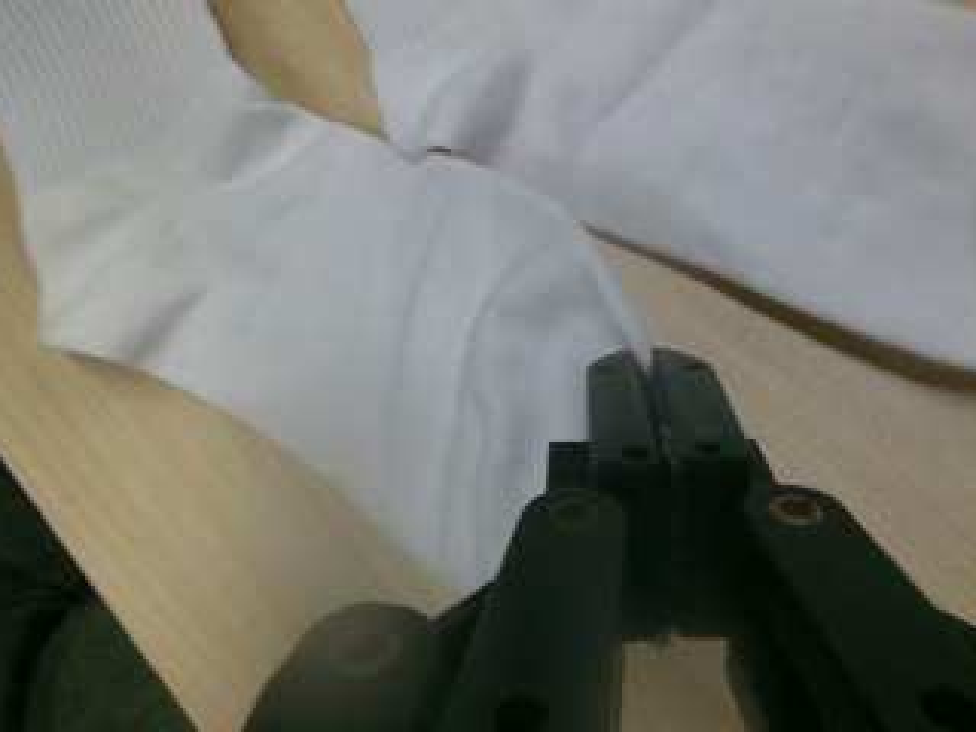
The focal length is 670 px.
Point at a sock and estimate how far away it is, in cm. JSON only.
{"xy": [364, 294], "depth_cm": 17.0}
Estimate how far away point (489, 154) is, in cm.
17.3
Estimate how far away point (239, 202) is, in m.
0.180
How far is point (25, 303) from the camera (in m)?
0.190
